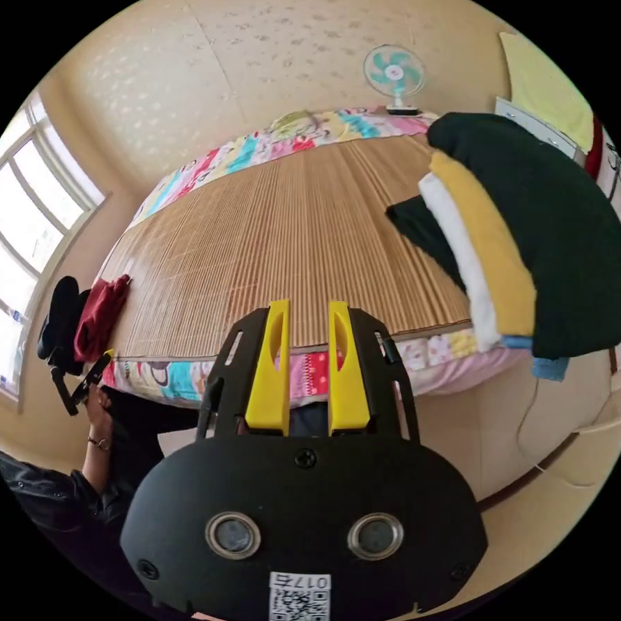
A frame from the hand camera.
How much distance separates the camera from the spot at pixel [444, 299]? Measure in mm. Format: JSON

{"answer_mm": 274}

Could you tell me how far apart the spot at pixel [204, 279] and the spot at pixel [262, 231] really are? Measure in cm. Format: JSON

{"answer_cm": 18.6}

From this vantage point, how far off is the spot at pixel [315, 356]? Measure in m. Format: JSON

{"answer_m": 0.281}

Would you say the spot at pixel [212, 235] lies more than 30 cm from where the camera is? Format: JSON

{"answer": true}

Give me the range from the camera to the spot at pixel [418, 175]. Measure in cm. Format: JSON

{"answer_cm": 42.9}

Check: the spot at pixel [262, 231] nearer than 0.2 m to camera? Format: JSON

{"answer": false}

